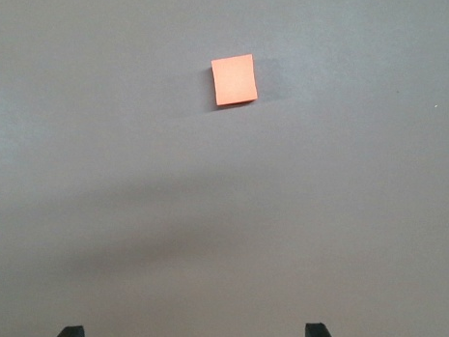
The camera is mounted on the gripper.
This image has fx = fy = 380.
1. Measured side to side, is the small soft orange foam cube larger than 0.07 meters? Write 1 for yes and 0 for no.
0
2. Depth estimate for the small soft orange foam cube, please. Measure in metres.
The small soft orange foam cube is at a depth of 0.543 meters.
